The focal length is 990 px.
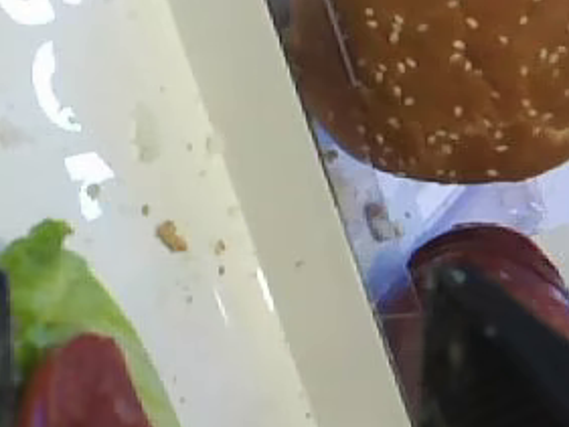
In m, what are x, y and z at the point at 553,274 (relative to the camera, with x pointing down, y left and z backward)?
(0.017, -0.079, -0.303)

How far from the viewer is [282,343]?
0.278m

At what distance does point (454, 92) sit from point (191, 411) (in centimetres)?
10.6

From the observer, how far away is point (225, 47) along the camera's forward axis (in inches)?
10.08

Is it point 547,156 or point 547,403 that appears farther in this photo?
point 547,156

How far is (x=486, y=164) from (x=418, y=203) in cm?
9.1

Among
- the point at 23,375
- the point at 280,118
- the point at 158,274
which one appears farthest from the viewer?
the point at 280,118

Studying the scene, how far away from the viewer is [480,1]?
25.1cm

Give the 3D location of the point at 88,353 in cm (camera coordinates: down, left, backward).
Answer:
(2.4, 3.3, -17.0)

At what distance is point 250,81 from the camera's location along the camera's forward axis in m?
0.258

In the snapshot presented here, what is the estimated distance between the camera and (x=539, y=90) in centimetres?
26.3

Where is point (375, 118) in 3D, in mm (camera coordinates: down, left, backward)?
(-26, -25, -274)

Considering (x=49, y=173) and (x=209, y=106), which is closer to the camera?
(x=49, y=173)

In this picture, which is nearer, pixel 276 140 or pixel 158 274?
pixel 158 274

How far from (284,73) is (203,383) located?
8.0 cm

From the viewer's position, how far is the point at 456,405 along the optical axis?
0.104 meters

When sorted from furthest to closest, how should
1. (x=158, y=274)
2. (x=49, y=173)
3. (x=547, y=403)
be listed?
(x=158, y=274)
(x=49, y=173)
(x=547, y=403)

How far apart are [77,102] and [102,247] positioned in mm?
34

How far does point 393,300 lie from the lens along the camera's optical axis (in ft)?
1.004

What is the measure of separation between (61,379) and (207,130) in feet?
0.380

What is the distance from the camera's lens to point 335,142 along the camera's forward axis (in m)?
0.320

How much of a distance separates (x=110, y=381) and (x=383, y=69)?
0.413 ft

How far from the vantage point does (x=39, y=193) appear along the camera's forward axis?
20.9 centimetres
